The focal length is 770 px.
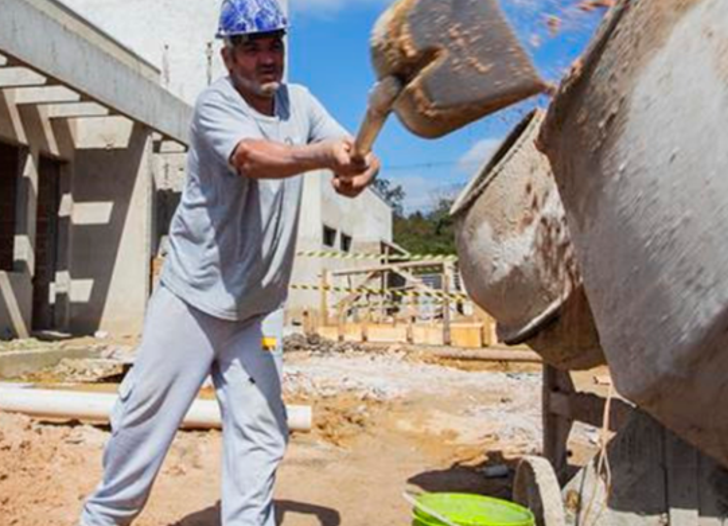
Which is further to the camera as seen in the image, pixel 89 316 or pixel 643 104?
pixel 89 316

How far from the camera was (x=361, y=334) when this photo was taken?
13.0 m

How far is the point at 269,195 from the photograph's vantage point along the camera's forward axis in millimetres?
2551

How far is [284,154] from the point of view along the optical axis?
2.15 meters

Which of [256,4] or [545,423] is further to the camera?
[545,423]

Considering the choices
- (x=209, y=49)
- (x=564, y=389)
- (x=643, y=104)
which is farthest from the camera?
(x=209, y=49)

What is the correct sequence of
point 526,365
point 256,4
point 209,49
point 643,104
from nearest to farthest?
point 643,104, point 256,4, point 526,365, point 209,49

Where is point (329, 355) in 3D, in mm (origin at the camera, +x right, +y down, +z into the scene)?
(-480, 1249, 10451)

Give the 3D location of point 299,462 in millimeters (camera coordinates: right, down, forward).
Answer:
(-378, 1152, 4501)

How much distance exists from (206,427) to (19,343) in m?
5.25

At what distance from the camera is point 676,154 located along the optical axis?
1384 millimetres

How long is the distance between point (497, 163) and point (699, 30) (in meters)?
1.61

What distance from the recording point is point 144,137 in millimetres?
11202

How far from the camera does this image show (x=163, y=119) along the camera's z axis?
444 inches

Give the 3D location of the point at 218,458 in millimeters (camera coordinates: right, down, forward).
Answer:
(-821, 1098, 4342)

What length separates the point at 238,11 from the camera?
2481mm

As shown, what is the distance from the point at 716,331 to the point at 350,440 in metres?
4.05

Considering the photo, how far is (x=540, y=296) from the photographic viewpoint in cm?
271

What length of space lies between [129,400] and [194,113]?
0.98 meters

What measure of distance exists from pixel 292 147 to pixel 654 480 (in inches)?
56.7

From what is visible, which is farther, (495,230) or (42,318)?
(42,318)

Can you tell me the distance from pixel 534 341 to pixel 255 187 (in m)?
1.19

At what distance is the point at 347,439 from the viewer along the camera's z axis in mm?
5277
